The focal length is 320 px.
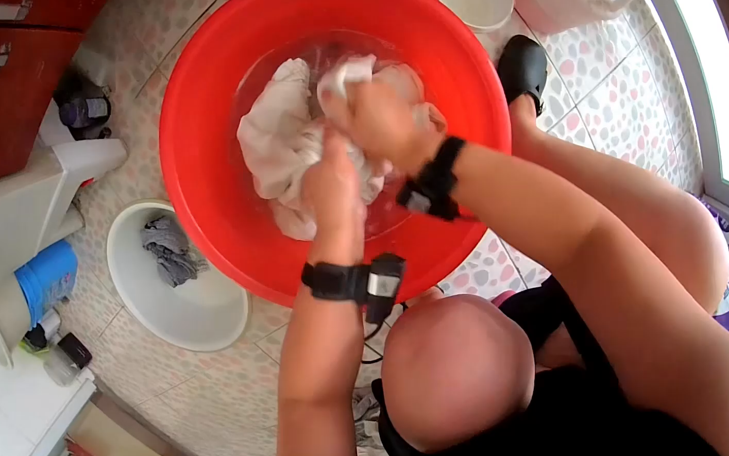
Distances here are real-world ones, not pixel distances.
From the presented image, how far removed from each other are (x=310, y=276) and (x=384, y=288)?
73mm

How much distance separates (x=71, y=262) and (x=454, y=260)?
102.7 centimetres

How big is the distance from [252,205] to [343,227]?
0.845ft

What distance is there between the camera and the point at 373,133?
0.303 metres

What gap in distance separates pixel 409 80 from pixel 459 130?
103mm

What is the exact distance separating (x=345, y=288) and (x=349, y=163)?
0.121 meters

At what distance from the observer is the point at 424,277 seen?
1.501 feet

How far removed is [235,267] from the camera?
17.79 inches

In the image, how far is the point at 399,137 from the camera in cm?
30.0

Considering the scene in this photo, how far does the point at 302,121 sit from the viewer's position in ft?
1.482

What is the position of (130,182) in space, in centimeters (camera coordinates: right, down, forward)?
(-52.8, -10.0, 56.8)

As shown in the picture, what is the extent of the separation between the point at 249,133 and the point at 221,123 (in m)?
0.052

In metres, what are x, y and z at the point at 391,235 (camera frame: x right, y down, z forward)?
(0.047, 0.013, 0.541)

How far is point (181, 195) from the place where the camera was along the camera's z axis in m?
0.406

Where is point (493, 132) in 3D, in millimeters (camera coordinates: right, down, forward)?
(172, -121, 375)

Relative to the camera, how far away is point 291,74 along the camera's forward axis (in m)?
0.427

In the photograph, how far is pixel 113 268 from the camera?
0.502 metres

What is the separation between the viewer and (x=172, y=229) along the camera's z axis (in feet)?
1.778
